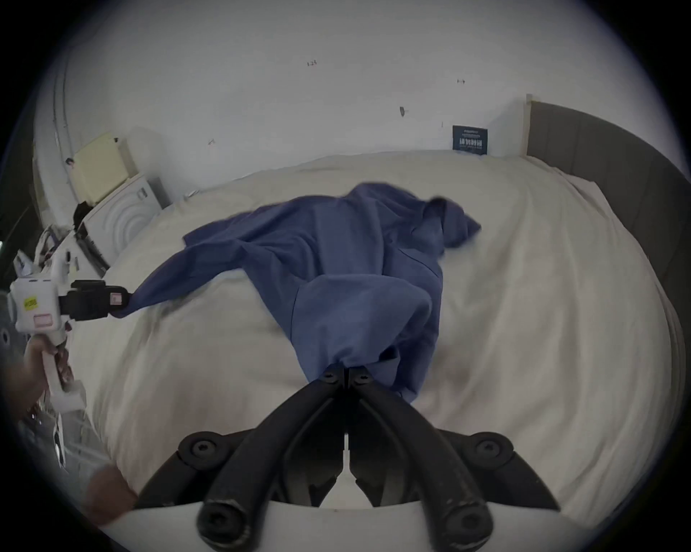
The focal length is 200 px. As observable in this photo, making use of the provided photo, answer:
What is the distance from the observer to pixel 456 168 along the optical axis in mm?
471

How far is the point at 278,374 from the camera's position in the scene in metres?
0.177

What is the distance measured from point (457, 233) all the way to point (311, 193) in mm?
345

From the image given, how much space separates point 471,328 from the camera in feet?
0.563

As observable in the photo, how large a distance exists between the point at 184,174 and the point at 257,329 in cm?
139.1

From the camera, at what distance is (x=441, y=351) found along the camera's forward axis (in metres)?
0.165

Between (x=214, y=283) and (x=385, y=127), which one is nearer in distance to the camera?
(x=214, y=283)

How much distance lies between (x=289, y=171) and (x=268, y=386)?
0.731 meters

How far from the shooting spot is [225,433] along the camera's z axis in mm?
135

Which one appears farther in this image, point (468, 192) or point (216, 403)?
point (468, 192)

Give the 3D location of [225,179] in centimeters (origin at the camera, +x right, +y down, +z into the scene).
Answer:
(-69.7, -56.2, 96.7)

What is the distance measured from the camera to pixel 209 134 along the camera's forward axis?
30.21 inches

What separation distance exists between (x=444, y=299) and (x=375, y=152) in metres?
0.837

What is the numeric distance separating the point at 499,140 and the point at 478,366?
3.412ft

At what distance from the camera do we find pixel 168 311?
25.6cm

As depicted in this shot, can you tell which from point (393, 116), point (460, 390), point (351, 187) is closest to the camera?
point (460, 390)

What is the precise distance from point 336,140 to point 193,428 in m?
1.016

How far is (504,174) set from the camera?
0.419 meters

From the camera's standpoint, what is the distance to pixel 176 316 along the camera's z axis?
9.72 inches

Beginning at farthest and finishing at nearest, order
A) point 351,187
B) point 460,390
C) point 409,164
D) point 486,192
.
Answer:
point 409,164, point 351,187, point 486,192, point 460,390

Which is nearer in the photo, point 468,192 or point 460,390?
point 460,390

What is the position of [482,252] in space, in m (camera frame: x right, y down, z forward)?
(0.183, -0.031, 0.233)

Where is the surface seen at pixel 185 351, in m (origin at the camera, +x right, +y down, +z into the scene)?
(-0.209, 0.099, 0.203)
